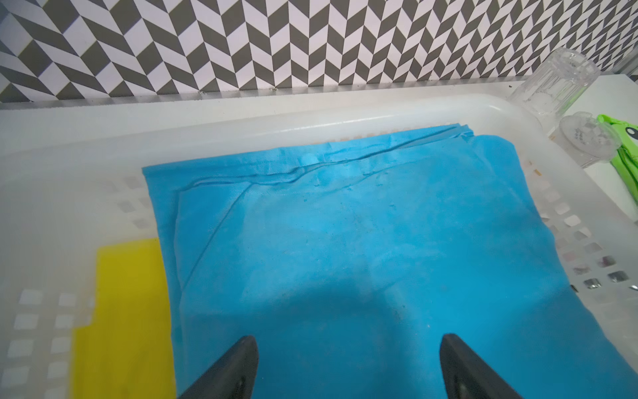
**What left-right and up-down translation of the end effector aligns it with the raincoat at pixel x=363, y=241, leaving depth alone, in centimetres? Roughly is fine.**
right 2, then up 0

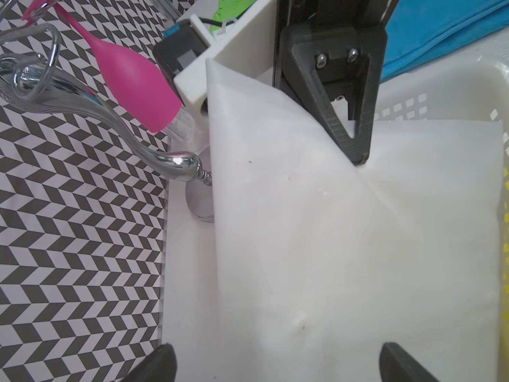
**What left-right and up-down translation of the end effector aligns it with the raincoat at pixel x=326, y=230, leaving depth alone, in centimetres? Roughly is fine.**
right 4, then up 2

